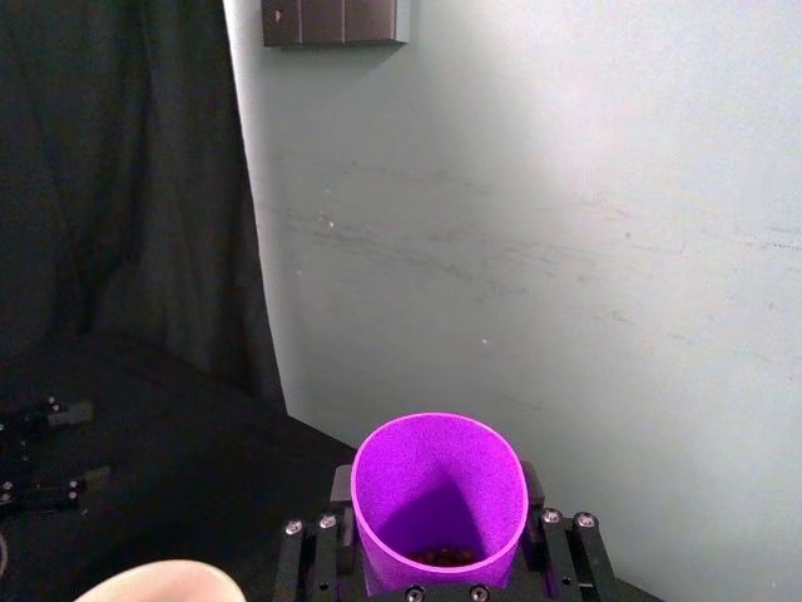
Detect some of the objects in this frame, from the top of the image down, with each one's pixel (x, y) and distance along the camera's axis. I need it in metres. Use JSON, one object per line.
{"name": "brown wall switch", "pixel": [286, 23], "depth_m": 0.787}
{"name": "black curtain", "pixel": [125, 198], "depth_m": 0.839}

